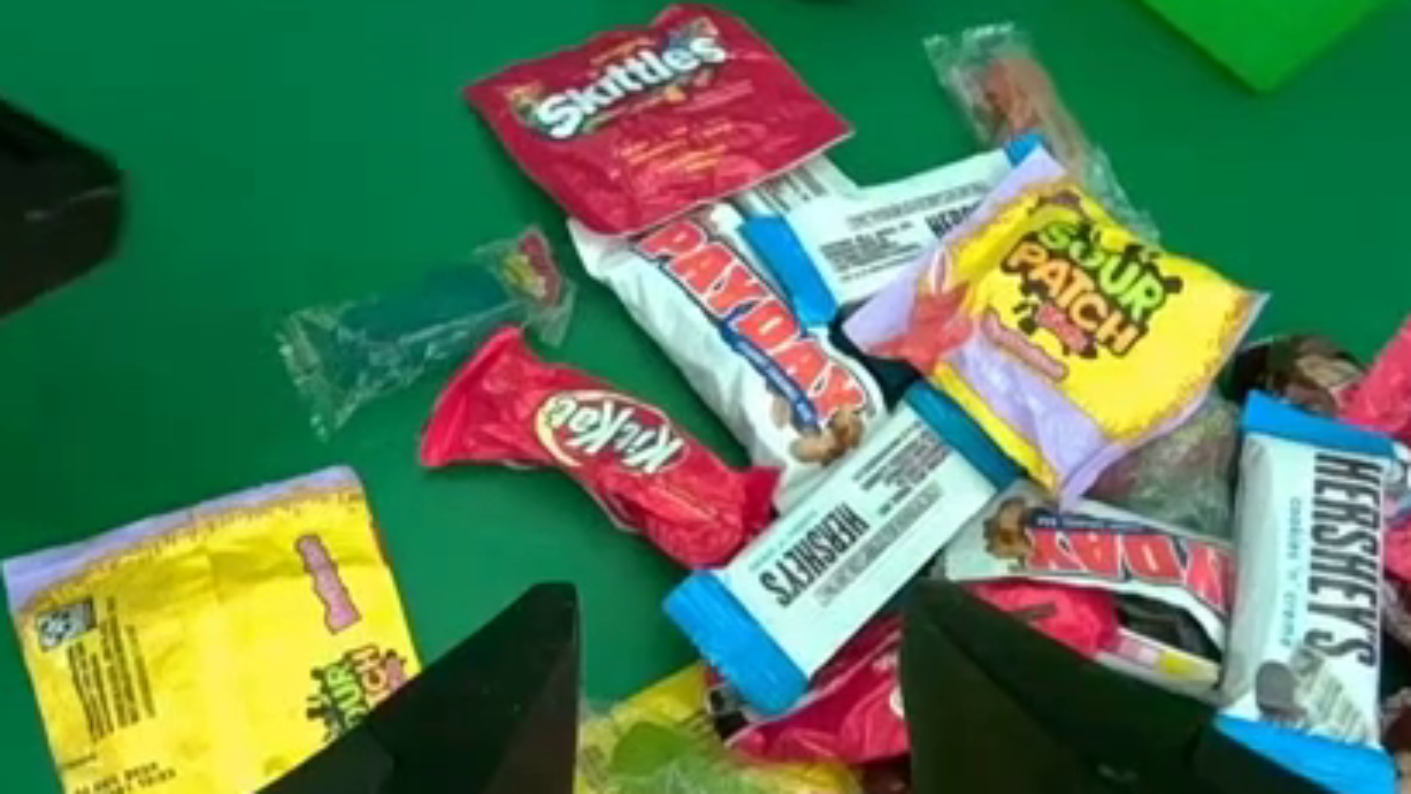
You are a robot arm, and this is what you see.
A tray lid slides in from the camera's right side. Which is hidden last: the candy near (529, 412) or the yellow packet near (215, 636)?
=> the yellow packet
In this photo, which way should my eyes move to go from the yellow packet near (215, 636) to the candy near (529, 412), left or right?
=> right
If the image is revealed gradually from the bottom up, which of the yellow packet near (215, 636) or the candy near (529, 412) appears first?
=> the yellow packet
